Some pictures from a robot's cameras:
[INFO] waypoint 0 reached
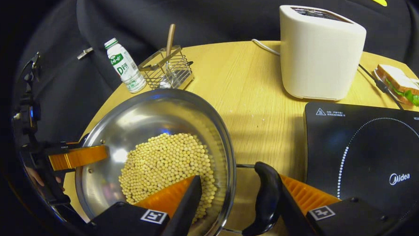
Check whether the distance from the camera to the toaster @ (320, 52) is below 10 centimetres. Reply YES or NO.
NO
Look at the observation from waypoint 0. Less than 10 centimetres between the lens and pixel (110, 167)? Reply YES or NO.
NO
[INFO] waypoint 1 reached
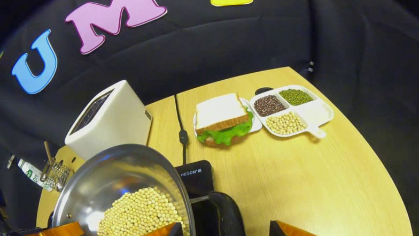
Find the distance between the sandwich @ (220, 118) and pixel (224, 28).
Just about 48.4 centimetres.
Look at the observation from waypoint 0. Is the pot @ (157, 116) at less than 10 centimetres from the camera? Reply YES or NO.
NO
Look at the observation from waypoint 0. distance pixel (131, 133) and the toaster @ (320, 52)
33.8 centimetres or so.
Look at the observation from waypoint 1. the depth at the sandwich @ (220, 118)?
Roughly 31.9 centimetres from the viewpoint.
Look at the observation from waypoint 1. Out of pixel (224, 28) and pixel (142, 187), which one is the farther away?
Pixel (224, 28) is further away.
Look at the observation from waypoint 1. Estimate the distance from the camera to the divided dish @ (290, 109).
Approximately 31.8 centimetres.
